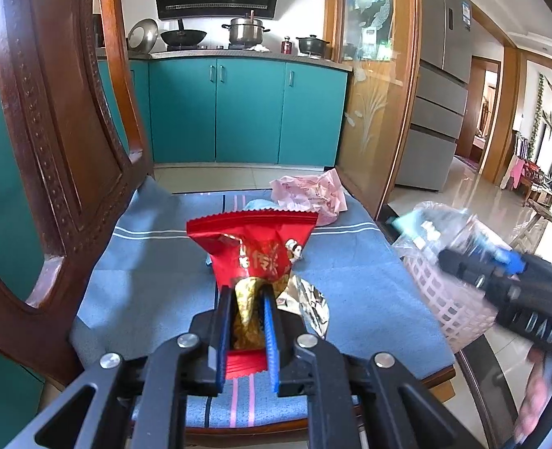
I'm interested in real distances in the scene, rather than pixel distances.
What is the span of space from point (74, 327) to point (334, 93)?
172.3cm

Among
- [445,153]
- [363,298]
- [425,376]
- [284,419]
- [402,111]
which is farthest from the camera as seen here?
[445,153]

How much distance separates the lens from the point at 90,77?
206mm

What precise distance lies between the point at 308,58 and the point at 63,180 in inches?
61.72

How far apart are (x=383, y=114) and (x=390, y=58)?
0.325m

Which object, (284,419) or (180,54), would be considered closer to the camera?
(284,419)

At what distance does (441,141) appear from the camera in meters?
1.583

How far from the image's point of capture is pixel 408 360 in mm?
211

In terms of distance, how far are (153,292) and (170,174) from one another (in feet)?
4.577

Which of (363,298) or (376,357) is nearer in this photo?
(376,357)

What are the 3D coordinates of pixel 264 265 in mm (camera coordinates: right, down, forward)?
(-5, 18, 111)

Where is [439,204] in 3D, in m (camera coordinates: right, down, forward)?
(0.331, -0.041, 0.430)

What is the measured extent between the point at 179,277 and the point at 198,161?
1440mm

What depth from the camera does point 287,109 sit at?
4.887 ft

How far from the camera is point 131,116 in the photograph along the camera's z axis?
13.71 inches

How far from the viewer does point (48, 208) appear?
0.145 m

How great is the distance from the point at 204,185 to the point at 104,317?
126.8cm

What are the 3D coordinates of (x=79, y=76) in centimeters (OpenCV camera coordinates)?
(-21.7, -17.5, 18.4)

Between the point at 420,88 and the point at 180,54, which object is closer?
the point at 180,54

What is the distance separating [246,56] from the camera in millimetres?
1242

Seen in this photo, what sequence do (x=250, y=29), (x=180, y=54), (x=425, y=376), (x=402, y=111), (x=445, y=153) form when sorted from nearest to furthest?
(x=425, y=376) < (x=402, y=111) < (x=180, y=54) < (x=250, y=29) < (x=445, y=153)

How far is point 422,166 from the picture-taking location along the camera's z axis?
5.542 ft

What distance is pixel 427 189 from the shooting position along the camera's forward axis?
186.0 centimetres
